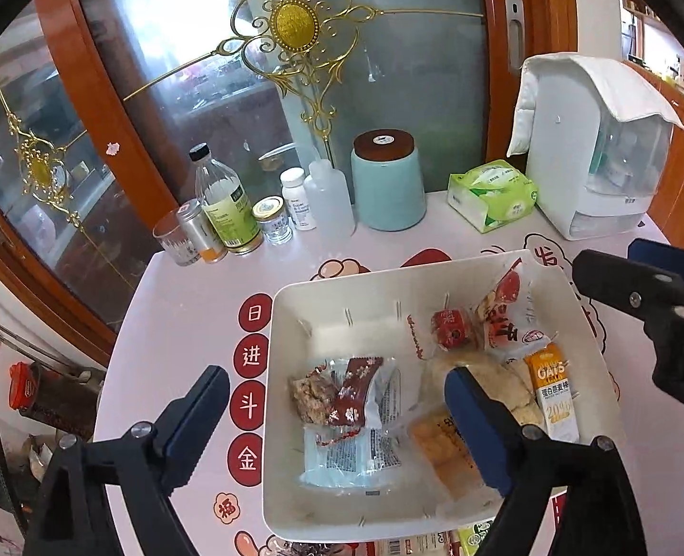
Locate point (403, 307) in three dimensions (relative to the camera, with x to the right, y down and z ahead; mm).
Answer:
(73, 34, 341)

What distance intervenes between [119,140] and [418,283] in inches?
20.92

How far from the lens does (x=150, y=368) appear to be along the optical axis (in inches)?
14.69

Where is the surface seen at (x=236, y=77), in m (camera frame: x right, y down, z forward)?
(-0.157, -0.309, 0.351)

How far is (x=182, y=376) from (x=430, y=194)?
0.507 metres

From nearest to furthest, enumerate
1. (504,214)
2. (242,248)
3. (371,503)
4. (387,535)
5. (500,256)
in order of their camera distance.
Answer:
1. (387,535)
2. (371,503)
3. (500,256)
4. (504,214)
5. (242,248)

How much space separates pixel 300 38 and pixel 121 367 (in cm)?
59.6

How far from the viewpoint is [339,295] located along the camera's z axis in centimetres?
32.0

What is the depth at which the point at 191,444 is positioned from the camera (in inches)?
2.77

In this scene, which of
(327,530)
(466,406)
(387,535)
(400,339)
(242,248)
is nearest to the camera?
(466,406)

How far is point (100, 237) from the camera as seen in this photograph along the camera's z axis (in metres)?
1.086

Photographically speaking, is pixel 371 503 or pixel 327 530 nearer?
pixel 327 530

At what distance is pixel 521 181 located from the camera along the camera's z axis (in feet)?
1.286

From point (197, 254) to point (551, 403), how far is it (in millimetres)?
578

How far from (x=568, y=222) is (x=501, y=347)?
0.268 m

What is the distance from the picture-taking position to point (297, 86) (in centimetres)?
37.6

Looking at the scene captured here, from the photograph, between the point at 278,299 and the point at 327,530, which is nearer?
the point at 327,530

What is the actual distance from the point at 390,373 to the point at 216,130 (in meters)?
0.448

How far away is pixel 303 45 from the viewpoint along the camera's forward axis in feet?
1.063

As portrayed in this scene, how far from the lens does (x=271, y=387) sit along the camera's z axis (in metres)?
0.241

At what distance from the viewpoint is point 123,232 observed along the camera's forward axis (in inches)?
49.99

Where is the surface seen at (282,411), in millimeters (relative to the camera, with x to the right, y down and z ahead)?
(-54, 121, 244)

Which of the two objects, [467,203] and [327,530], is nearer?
[327,530]
